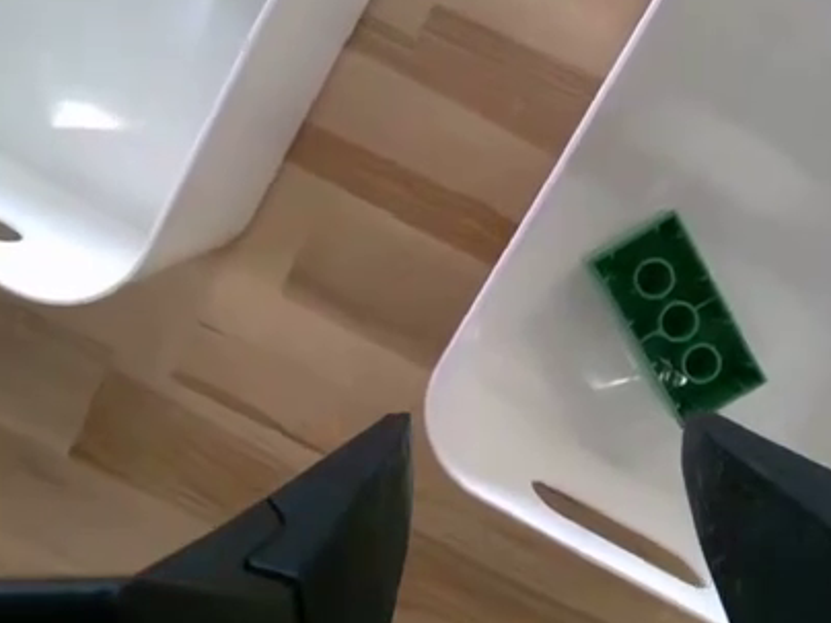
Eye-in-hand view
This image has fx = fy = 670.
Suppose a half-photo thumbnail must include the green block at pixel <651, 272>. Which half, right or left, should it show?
Right
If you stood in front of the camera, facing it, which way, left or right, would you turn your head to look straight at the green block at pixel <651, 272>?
Left
